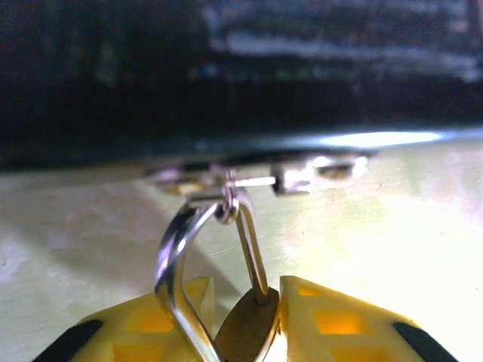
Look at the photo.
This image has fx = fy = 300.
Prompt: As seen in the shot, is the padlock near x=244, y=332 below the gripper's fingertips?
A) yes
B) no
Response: A)

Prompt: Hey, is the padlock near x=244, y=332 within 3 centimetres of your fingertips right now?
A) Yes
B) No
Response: A)

